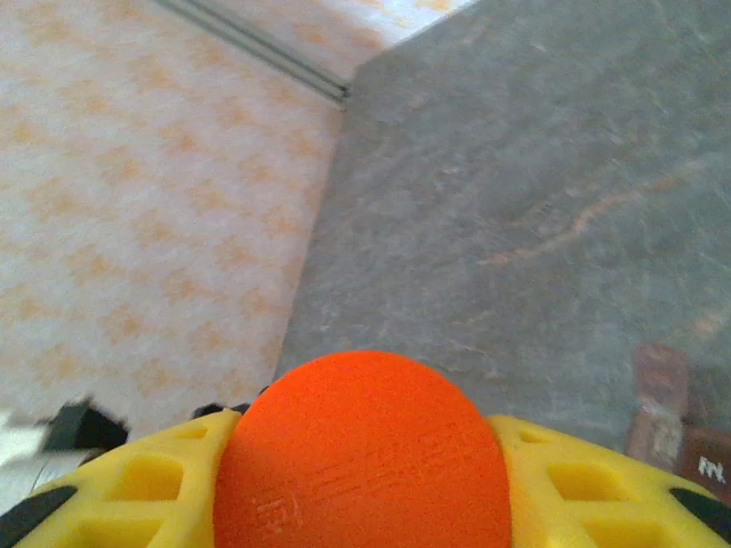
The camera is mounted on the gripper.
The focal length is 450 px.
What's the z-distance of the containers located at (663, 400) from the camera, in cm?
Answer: 24.8
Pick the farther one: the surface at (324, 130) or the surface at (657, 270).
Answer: surface at (324, 130)
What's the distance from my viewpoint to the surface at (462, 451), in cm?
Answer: 7.6
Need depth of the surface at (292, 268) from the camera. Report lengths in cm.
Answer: 78.5
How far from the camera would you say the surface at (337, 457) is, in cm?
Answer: 7.6
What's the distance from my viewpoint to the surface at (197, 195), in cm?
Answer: 68.8
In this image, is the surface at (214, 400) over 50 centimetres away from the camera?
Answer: Yep
